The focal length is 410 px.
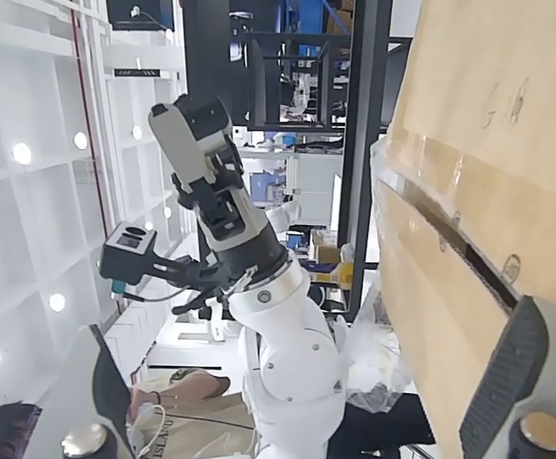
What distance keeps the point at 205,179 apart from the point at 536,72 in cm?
20.9

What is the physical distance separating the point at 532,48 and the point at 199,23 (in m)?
0.75

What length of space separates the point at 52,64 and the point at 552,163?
601.8cm

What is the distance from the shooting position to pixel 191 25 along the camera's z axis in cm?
78.0

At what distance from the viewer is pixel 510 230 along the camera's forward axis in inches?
5.22

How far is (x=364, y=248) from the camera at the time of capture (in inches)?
30.88

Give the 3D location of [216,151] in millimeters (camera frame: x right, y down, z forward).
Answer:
(-42, -49, 293)

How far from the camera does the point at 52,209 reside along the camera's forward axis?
5.05 metres

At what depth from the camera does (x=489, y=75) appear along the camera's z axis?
16.4 cm

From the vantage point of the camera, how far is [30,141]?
4.86 m

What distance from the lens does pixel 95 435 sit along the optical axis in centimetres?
7.8

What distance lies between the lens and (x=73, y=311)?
517.9cm

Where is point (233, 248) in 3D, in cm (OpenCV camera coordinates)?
(-3.6, 2.0, 32.8)

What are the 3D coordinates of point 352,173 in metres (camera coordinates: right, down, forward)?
(0.185, -0.128, 1.050)

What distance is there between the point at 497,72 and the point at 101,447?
17.6 cm

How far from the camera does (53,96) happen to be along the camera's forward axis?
5.21 meters
